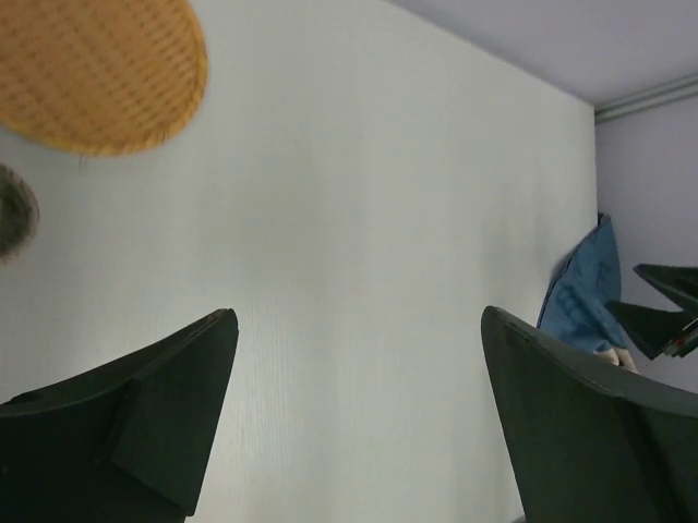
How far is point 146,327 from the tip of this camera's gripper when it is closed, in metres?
0.271

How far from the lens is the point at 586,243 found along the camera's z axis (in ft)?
2.585

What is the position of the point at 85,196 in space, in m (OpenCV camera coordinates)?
(-0.213, -0.052, 0.334)

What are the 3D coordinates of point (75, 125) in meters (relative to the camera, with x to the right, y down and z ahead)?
(-0.214, -0.105, 0.323)

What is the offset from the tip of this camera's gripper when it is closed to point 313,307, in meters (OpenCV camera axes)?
(-0.044, 0.029, 0.299)

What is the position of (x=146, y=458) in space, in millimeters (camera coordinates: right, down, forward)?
(-43, 41, 87)

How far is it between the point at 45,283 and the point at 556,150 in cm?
78.1

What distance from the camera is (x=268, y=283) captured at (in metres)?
0.421

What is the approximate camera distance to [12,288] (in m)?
0.304

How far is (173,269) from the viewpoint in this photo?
36.9 centimetres

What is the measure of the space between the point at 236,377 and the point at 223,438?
0.178 feet

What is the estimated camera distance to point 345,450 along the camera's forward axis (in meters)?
0.457

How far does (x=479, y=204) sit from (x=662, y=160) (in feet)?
1.402

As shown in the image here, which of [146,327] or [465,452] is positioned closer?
[146,327]

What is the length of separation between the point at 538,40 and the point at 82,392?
0.709 m

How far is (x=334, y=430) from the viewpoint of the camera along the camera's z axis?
1.479ft

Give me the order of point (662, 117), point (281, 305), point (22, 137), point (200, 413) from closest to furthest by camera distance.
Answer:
point (200, 413) < point (22, 137) < point (281, 305) < point (662, 117)

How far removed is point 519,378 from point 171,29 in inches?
15.75

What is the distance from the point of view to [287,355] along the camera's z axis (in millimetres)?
425

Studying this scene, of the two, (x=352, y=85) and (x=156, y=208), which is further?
(x=352, y=85)

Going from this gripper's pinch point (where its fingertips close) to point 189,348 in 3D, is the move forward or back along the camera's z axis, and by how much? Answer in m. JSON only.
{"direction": "back", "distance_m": 0.040}

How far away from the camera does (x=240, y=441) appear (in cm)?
39.1

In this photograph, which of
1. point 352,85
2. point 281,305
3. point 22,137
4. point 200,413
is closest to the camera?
point 200,413

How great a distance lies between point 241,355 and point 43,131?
0.781 ft

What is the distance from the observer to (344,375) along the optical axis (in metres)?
0.462

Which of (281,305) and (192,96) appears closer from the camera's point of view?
(192,96)

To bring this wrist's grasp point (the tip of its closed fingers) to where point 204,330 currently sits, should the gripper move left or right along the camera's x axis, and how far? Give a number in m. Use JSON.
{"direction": "left", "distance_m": 0.043}
